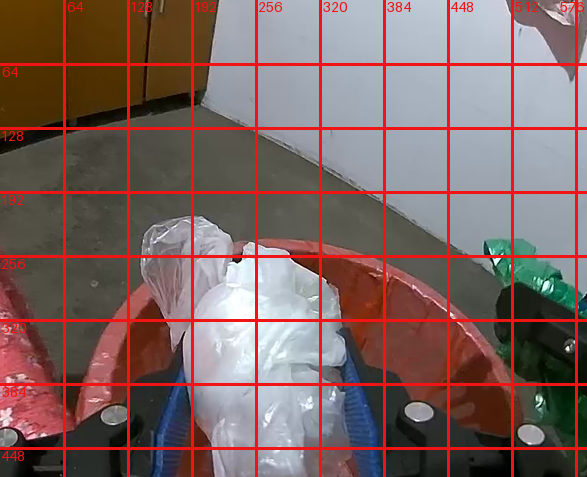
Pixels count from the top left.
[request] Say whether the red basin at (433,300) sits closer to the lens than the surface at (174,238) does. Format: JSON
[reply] {"estimate": false}
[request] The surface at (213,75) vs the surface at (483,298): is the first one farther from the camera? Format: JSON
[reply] {"estimate": true}
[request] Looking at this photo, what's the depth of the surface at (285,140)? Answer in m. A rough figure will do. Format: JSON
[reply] {"estimate_m": 1.62}
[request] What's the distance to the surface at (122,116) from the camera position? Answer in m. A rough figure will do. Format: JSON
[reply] {"estimate_m": 1.61}
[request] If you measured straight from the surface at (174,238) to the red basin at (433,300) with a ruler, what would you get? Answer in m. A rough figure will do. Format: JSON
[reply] {"estimate_m": 0.24}
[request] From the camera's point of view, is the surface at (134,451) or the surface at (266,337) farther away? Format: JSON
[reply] {"estimate": "surface at (266,337)"}
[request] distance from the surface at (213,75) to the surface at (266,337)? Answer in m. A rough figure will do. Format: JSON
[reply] {"estimate_m": 1.90}
